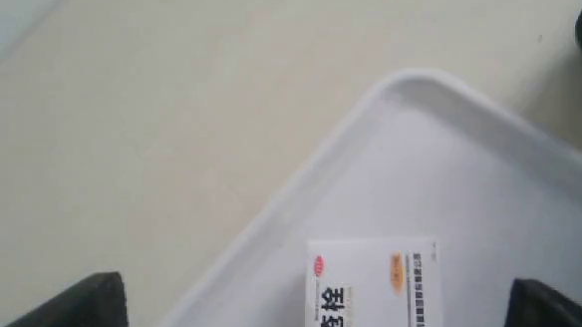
gripper lateral delta to the tray at (426, 160): Right 6 cm.
